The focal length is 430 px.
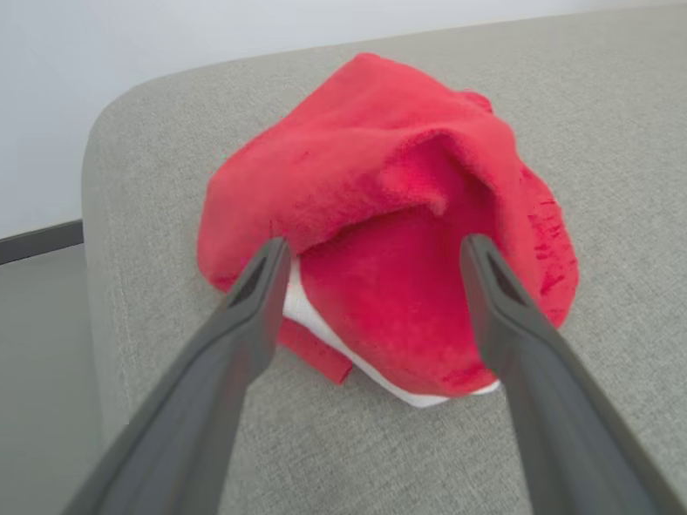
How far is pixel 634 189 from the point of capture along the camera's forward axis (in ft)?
0.837

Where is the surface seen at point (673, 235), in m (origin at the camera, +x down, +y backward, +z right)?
(-0.012, -0.231, 0.182)

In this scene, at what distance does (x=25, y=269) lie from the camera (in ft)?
2.276

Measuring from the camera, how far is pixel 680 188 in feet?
0.846

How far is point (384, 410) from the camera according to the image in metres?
0.174

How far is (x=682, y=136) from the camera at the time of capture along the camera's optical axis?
0.975ft

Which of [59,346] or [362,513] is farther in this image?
[59,346]

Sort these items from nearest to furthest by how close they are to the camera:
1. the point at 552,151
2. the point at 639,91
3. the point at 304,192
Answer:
the point at 304,192 → the point at 552,151 → the point at 639,91

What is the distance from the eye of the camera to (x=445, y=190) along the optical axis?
0.421 feet

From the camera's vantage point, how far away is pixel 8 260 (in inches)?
26.66

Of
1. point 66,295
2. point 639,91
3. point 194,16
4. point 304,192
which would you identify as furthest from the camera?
point 66,295

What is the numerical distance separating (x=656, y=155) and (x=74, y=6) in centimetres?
59.9

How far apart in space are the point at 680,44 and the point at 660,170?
0.799 feet

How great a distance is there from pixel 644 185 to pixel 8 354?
748 mm

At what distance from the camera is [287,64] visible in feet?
1.210

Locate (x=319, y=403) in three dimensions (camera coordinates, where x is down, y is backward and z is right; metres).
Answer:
(0.061, -0.179, -0.010)

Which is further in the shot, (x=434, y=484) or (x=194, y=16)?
(x=194, y=16)

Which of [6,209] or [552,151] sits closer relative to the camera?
[552,151]

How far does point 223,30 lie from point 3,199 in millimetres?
393

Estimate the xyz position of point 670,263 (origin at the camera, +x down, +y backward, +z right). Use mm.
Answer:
(3, -218, 171)

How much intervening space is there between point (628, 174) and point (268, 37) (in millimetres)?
505

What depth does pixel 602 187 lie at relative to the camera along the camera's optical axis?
25.4 cm

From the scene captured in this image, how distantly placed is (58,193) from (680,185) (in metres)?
0.735
